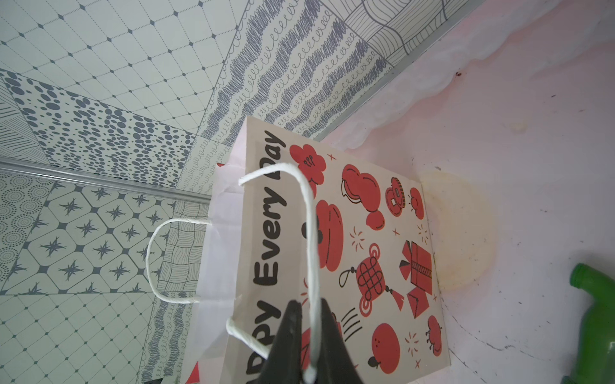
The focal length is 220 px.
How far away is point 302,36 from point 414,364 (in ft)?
1.45

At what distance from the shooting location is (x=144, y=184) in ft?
2.62

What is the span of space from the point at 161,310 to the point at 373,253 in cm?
81.8

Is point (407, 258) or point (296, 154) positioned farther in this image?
point (407, 258)

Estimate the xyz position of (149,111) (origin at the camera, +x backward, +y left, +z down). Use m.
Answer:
(-0.496, 0.359, -0.164)

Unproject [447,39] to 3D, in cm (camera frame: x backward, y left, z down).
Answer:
(-32.8, -21.9, -21.2)

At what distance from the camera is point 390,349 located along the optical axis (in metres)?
0.19

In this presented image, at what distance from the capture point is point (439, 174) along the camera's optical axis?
0.981 ft

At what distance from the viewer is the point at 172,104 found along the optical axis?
48.1 centimetres

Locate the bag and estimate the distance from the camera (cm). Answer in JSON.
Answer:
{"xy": [365, 232], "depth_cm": 20.9}

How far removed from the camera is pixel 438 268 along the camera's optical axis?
276 millimetres

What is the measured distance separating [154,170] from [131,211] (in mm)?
182

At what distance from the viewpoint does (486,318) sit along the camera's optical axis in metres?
0.23

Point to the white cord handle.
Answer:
(311,232)

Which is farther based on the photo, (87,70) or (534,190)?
(87,70)

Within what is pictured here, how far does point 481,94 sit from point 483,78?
0.02 metres

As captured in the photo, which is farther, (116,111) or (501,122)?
(116,111)

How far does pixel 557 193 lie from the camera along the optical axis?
0.21 metres

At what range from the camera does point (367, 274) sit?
197 mm
